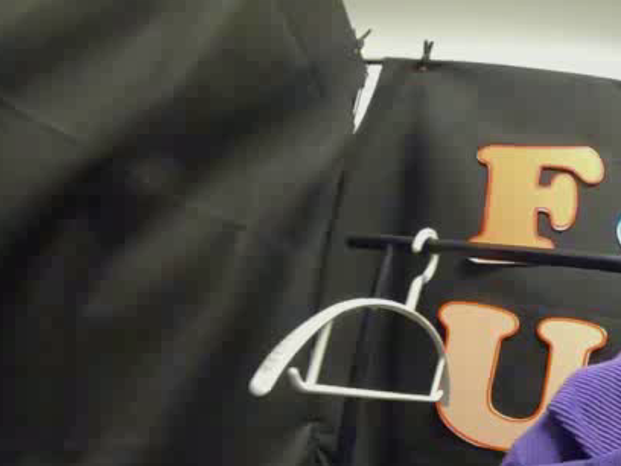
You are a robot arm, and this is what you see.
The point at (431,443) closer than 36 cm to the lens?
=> No.
